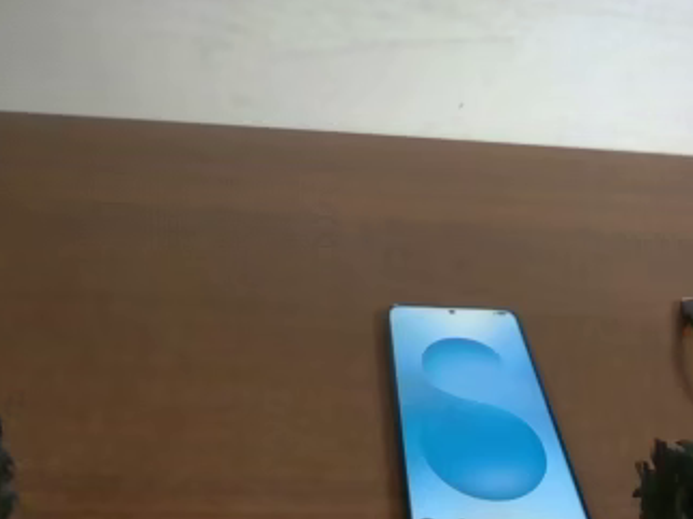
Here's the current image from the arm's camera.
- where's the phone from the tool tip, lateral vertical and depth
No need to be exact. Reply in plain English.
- That's 3 inches right, 6 inches down and 6 inches forward.
